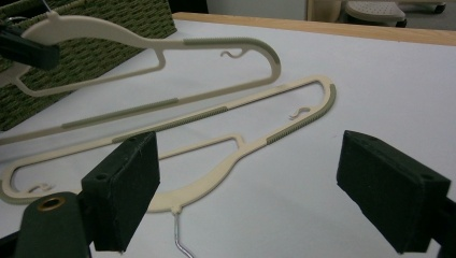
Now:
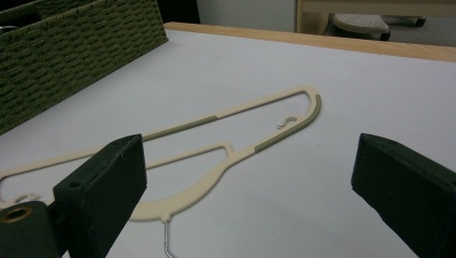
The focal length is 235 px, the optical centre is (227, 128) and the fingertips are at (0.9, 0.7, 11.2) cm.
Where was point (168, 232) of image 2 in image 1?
[178, 224]
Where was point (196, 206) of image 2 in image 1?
[206, 198]
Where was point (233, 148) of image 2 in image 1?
[245, 140]
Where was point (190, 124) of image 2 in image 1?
[201, 114]
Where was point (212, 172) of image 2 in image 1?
[223, 164]
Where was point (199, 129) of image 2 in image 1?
[210, 120]
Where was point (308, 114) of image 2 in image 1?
[322, 104]
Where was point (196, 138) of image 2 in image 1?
[206, 129]
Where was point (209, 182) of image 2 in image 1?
[219, 173]
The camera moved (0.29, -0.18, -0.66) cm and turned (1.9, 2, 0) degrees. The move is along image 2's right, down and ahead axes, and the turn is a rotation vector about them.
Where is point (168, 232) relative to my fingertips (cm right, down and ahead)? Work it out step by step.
Match in image 1: (178, 224)
Lens distortion: small
Without the rotation = (178, 224) rotated by (-1.9, -2, 0) degrees = (169, 234)
Disparity in y = 234 - 232 = 2 px, too small to triangulate
Estimated depth ≈ 19.8 cm
Right of the camera = (x - centre x) × depth / focal length = (168 - 227) × 19.8 / 235 = -5.0 cm
Down from the camera = (y - centre y) × depth / focal length = (232 - 128) × 19.8 / 235 = 8.8 cm
From the fingertips = (right, down, depth) - fingertips = (-5.0, 8.8, 19.8) - (0.9, 0.7, 11.2) = (-5.9, 8.1, 8.6) cm
Between the fingers? no
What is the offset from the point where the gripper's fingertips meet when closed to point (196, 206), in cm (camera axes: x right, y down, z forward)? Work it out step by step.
Match in image 1: (206, 198)
Lens distortion: small
Without the rotation = (206, 198) rotated by (-1.9, -2, 0) degrees = (197, 207)
Disparity in x = 197 - 196 = 1 px, too small to triangulate
Estimated depth ≈ 21.2 cm
Right of the camera = (x - centre x) × depth / focal length = (196 - 227) × 21.2 / 235 = -2.8 cm
Down from the camera = (y - centre y) × depth / focal length = (206 - 128) × 21.2 / 235 = 7.0 cm
From the fingertips = (right, down, depth) - fingertips = (-2.8, 7.0, 21.2) - (0.9, 0.7, 11.2) = (-3.7, 6.3, 10.0) cm
Between the fingers? no
